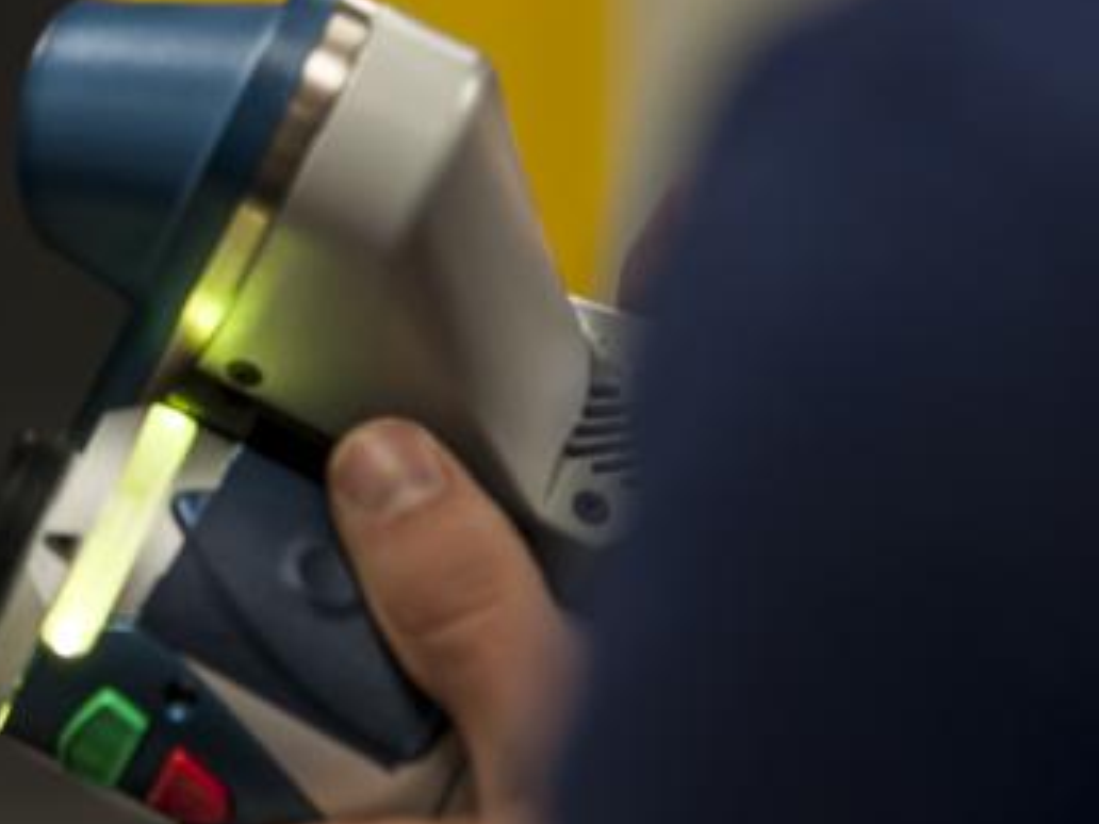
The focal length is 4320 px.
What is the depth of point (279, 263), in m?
1.085
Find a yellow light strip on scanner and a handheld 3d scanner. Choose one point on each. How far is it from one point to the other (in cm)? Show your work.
Yellow light strip on scanner: at (119, 534), depth ≈ 111.0 cm
Handheld 3d scanner: at (241, 391), depth ≈ 112.3 cm
Difference in the image plane ≈ 4.8 cm
Depth difference = 112.3 − 111.0 = 1.3 cm
Distance = √(difference in the image plane² + depth difference²) = √(4.8² + 1.3²) = 5.0 cm
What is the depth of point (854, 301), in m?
0.751
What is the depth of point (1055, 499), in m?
0.742
